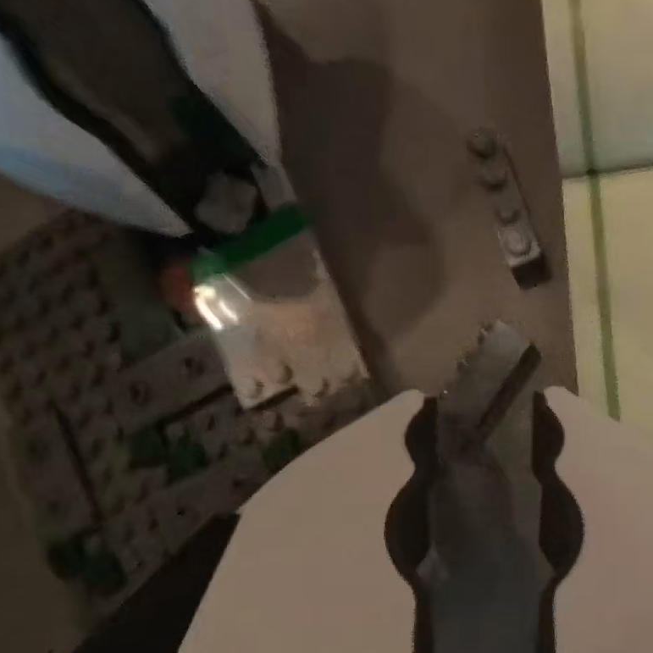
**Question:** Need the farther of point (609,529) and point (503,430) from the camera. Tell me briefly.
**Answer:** Farther: point (503,430)

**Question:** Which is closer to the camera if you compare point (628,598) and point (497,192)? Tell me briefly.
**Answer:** I'd say point (628,598).

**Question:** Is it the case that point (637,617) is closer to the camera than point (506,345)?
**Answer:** yes

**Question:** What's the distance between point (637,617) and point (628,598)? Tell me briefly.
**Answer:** Best guess: 3 mm.

